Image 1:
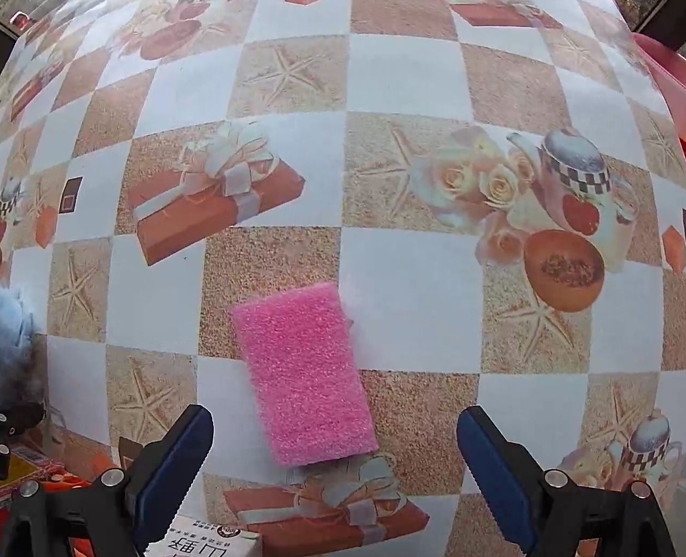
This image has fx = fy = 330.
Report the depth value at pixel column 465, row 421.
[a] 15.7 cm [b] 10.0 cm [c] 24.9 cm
[b] 10.0 cm
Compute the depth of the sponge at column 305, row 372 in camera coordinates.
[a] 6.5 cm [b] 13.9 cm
[b] 13.9 cm
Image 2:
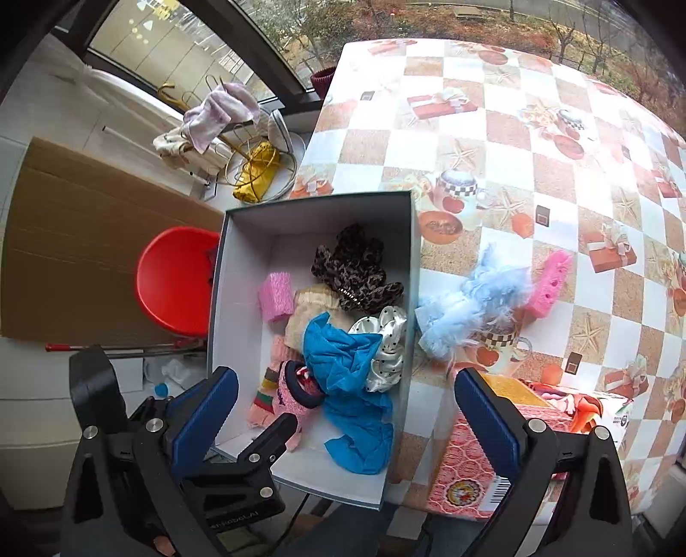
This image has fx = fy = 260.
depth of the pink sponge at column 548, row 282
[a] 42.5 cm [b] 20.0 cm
[b] 20.0 cm
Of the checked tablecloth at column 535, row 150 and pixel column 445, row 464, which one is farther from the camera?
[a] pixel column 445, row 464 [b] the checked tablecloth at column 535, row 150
[b] the checked tablecloth at column 535, row 150
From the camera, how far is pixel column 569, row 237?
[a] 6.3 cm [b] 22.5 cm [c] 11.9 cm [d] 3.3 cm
[b] 22.5 cm
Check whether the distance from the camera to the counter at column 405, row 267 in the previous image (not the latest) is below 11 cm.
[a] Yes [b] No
[b] No
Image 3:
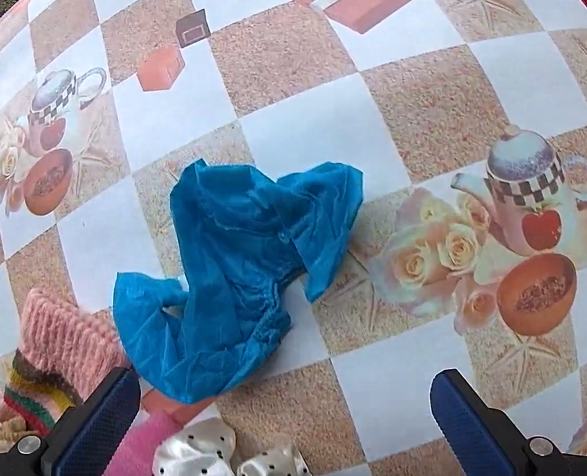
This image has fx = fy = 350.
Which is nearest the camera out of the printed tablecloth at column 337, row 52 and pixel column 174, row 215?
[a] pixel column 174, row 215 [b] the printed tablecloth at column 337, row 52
[a] pixel column 174, row 215
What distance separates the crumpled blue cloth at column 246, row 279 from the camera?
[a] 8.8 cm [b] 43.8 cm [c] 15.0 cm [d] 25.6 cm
[c] 15.0 cm
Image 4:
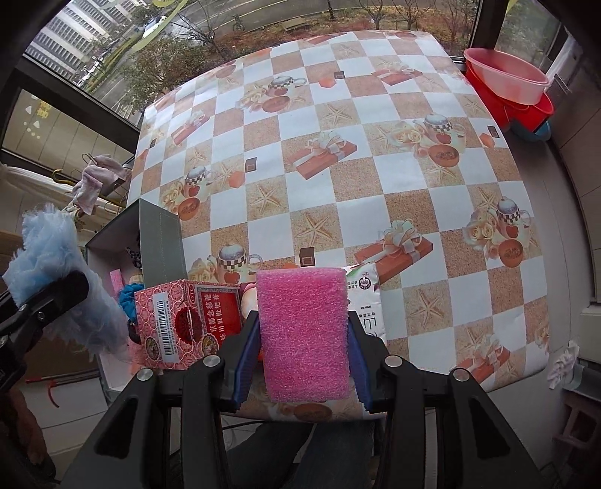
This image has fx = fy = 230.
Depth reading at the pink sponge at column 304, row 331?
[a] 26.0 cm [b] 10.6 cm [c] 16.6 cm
[b] 10.6 cm
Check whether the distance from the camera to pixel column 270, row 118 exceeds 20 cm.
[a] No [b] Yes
[b] Yes
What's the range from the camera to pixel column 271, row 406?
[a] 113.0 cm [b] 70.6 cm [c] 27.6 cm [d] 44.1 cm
[c] 27.6 cm
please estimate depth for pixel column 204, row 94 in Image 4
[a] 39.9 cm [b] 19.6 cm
[a] 39.9 cm
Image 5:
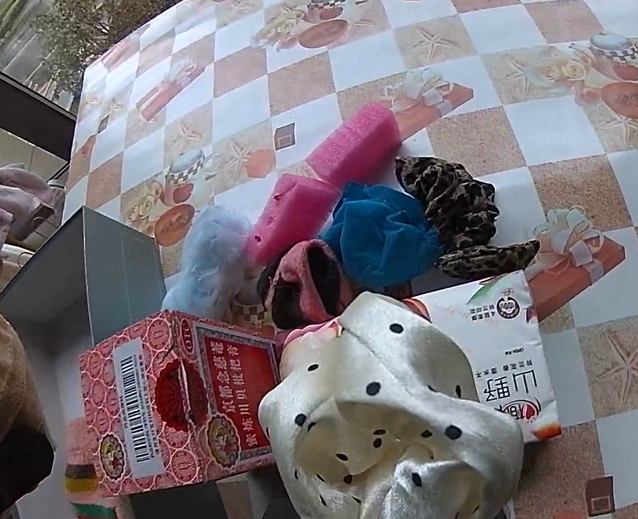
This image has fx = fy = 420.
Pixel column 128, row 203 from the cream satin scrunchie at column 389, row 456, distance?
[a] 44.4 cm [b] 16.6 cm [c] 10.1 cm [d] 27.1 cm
[a] 44.4 cm
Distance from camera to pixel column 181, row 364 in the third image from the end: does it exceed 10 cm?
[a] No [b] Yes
[b] Yes
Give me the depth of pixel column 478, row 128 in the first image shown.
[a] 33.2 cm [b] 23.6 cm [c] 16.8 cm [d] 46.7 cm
[c] 16.8 cm
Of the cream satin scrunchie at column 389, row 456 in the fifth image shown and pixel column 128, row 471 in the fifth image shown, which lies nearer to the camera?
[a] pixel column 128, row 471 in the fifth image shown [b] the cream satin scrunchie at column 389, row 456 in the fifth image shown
[b] the cream satin scrunchie at column 389, row 456 in the fifth image shown
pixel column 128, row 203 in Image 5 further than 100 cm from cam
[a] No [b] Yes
[a] No
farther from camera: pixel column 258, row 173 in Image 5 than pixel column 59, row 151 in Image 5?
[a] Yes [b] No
[b] No
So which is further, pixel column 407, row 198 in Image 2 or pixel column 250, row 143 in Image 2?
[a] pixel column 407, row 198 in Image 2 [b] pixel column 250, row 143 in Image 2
[b] pixel column 250, row 143 in Image 2
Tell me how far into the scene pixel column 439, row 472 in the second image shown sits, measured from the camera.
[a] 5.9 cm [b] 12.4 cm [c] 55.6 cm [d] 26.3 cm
[b] 12.4 cm
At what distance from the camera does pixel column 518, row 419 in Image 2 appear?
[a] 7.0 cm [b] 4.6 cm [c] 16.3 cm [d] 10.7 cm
[a] 7.0 cm
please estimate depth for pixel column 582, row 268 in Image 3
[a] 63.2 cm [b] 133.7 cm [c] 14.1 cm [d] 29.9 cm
[c] 14.1 cm
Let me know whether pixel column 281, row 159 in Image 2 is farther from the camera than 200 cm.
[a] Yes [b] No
[b] No
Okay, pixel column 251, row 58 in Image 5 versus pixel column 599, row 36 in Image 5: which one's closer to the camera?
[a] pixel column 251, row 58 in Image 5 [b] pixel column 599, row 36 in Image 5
[b] pixel column 599, row 36 in Image 5
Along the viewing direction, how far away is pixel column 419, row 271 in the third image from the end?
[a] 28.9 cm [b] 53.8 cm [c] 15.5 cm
[c] 15.5 cm
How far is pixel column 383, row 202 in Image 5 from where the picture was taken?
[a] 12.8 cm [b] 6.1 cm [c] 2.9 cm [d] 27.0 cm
[d] 27.0 cm
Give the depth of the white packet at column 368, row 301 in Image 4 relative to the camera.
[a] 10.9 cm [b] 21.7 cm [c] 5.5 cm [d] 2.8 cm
[b] 21.7 cm
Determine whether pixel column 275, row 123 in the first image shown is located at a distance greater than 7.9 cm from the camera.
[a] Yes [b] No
[a] Yes
